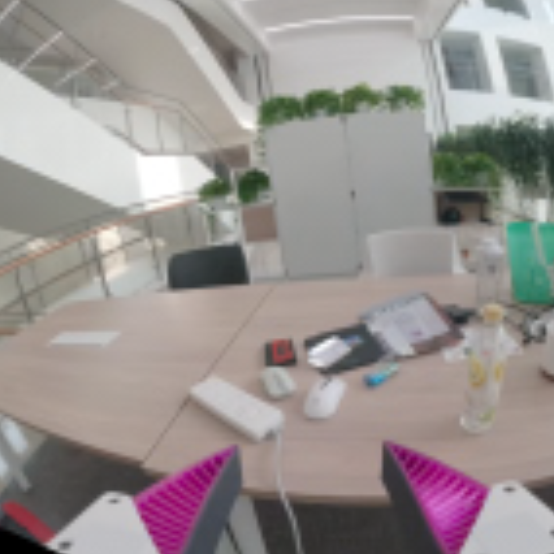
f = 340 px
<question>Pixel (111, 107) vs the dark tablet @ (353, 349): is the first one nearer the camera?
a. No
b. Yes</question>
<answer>a</answer>
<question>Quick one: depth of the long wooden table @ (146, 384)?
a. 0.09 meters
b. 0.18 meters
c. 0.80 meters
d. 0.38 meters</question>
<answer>c</answer>
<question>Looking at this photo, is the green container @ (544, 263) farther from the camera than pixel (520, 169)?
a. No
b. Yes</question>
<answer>a</answer>
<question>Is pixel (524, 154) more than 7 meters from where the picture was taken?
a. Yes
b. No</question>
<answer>b</answer>
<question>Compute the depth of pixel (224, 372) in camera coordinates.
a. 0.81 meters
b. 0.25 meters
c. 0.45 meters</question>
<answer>a</answer>
